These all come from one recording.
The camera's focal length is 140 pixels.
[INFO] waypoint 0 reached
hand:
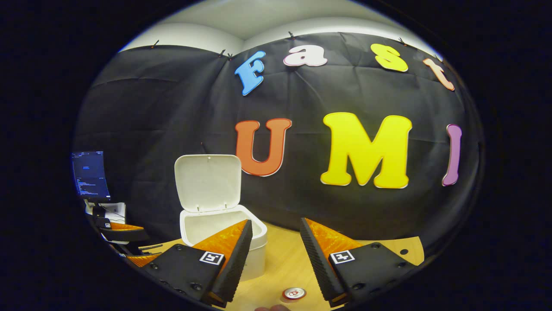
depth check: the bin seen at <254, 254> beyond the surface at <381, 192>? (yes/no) no
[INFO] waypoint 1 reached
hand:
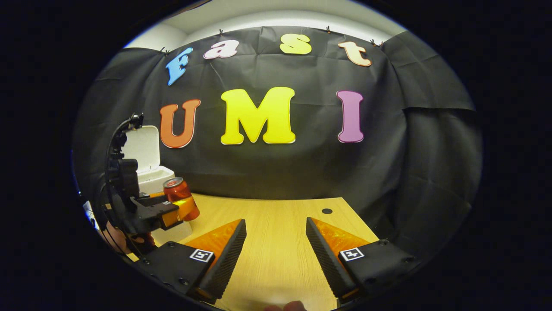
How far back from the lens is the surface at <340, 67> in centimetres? The distance from the camera to the surface at <340, 67> is 54.6 cm.
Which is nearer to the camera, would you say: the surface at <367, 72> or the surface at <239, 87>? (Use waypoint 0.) Between the surface at <367, 72> and the surface at <239, 87>, the one that comes first in depth is the surface at <367, 72>.
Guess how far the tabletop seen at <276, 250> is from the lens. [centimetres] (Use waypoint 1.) In camera coordinates, the tabletop seen at <276, 250> has a depth of 37.6 cm.
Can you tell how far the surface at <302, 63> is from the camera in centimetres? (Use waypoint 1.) The camera is separated from the surface at <302, 63> by 55.2 cm.
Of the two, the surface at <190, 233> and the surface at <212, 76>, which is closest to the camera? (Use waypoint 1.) Comparing the surface at <190, 233> with the surface at <212, 76>, the nearer to the camera is the surface at <190, 233>.
